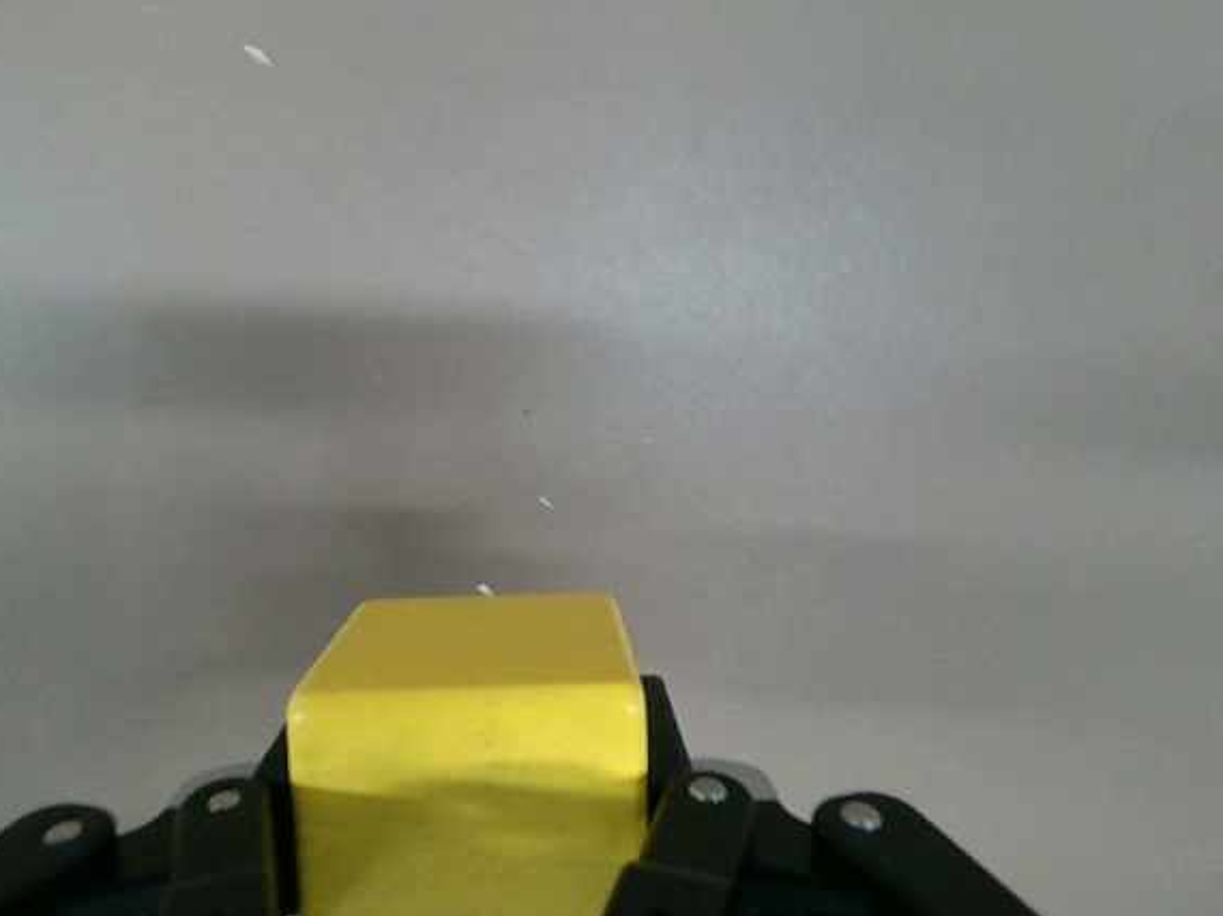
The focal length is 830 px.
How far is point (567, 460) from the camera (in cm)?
25.2
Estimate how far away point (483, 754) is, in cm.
11.8
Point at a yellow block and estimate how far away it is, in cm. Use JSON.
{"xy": [466, 732], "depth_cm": 11.8}
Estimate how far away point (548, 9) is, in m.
0.235
